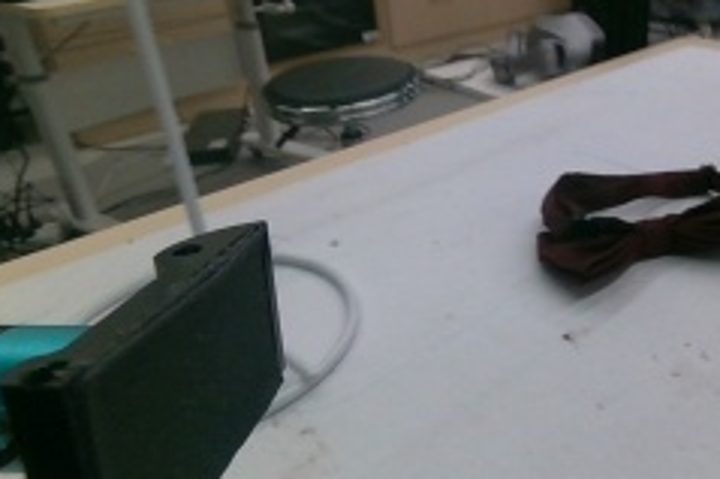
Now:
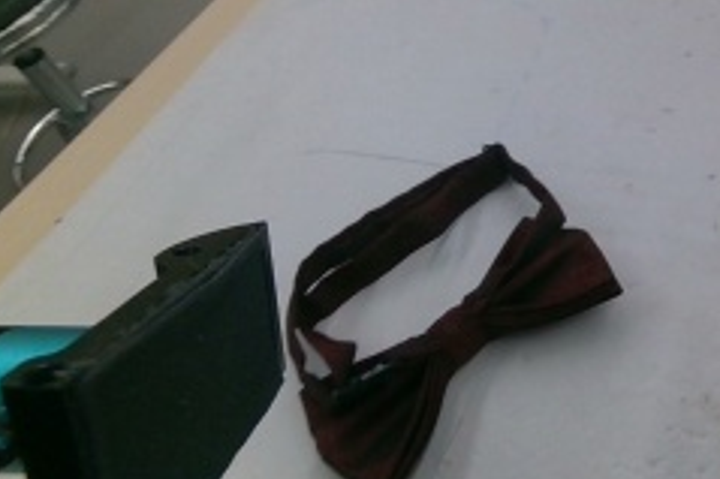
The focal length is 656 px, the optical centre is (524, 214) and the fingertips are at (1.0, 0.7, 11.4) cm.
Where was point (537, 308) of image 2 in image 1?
[716, 230]
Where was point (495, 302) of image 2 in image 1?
[686, 222]
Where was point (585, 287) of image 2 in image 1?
out of view
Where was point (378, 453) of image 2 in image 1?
[580, 263]
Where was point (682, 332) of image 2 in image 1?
out of view
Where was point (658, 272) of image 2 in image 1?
out of view
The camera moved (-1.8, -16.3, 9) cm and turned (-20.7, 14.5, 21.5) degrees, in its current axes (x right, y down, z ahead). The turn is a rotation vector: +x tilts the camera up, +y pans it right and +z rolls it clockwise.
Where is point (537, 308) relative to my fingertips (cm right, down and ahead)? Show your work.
In image 1: (716, 230)
Lens distortion: small
With the camera's turn undone = (716, 230) rotated by (20.7, -14.5, -21.5) degrees = (501, -52)
Shift in y = -52 - 308 = -360 px
Pixels from centre = -52 - 214 = -266 px
Depth = (focal length * move down - pixels from centre * move ahead) / shift = (656 * (-16.3) - (-266) * 9) / (-360) = (-10692.8 - (-2394)) / (-360) = -8298.8 / (-360) = 23.1 cm
Right of the camera = (x - centre x) * depth / focal length = (537 - 524) * 23.1 / 656 = 0.5 cm
Down from the camera = (y - centre y) * depth / focal length = (308 - 214) * 23.1 / 656 = 3.3 cm
Offset = (right, down, depth) - fingertips = (0.5, 3.3, 23.1) - (1.0, 0.7, 11.4) = (-0.5, 2.6, 11.7) cm
Would closing now pinch that exact spot? no
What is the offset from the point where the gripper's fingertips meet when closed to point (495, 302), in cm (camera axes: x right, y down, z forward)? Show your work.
In image 1: (686, 222)
Lens distortion: small
With the camera's turn undone = (686, 222) rotated by (20.7, -14.5, -21.5) degrees = (470, -50)
Shift in y = -50 - 302 = -352 px
Pixels from centre = -50 - 214 = -264 px
Depth = (focal length * move down - pixels from centre * move ahead) / shift = (656 * (-16.3) - (-264) * 9) / (-352) = (-10692.8 - (-2376)) / (-352) = -8316.8 / (-352) = 23.6 cm
Right of the camera = (x - centre x) * depth / focal length = (495 - 524) * 23.6 / 656 = -1.0 cm
Down from the camera = (y - centre y) * depth / focal length = (302 - 214) * 23.6 / 656 = 3.2 cm
Offset = (right, down, depth) - fingertips = (-1.0, 3.2, 23.6) - (1.0, 0.7, 11.4) = (-2.0, 2.5, 12.2) cm
Would closing now pinch that exact spot? no
